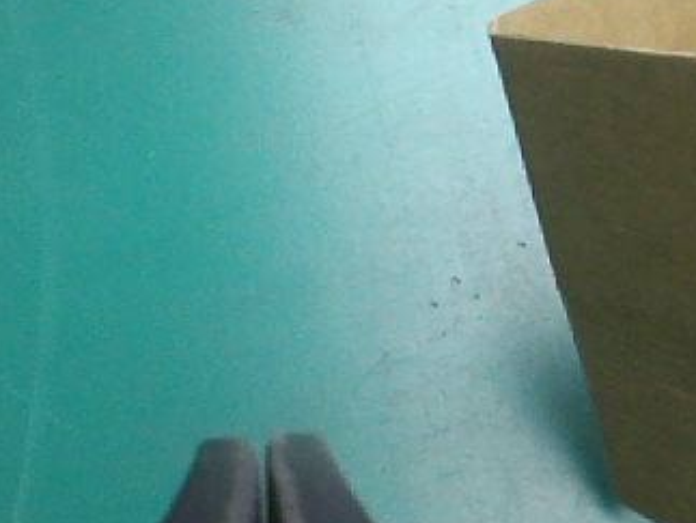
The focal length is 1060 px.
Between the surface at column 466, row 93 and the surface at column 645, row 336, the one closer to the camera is the surface at column 645, row 336.
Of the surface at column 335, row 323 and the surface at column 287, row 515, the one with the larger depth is the surface at column 335, row 323.
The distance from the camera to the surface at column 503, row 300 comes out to 42 cm.
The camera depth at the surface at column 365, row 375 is 42 cm.
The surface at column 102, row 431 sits 42 cm from the camera.
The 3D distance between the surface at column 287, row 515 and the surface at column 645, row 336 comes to 22 cm.
